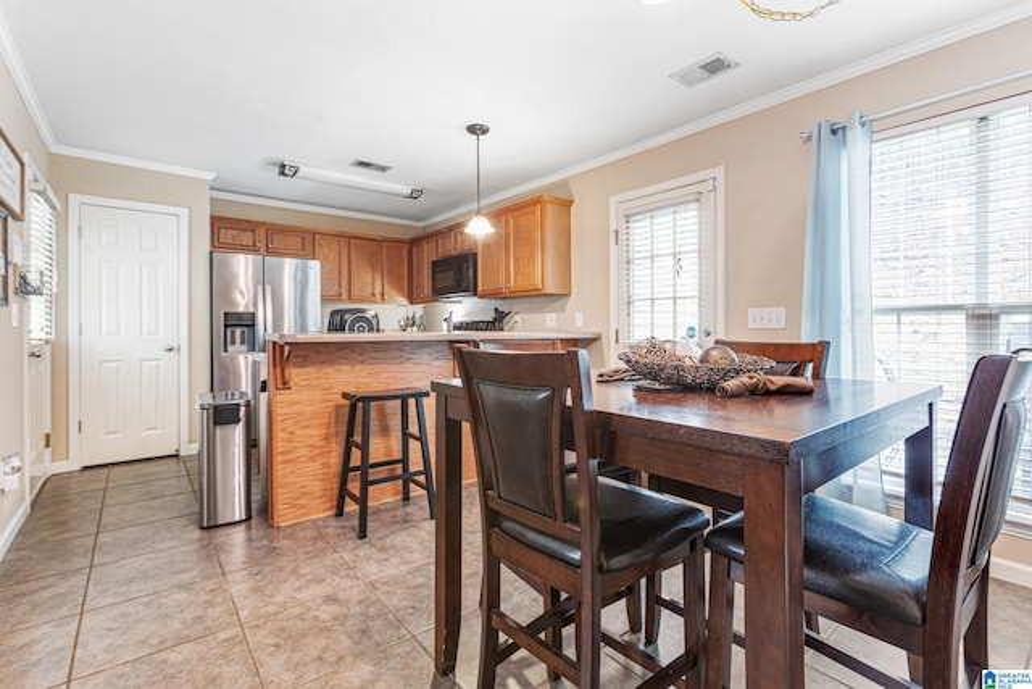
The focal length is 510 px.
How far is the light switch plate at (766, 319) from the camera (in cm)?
304.9
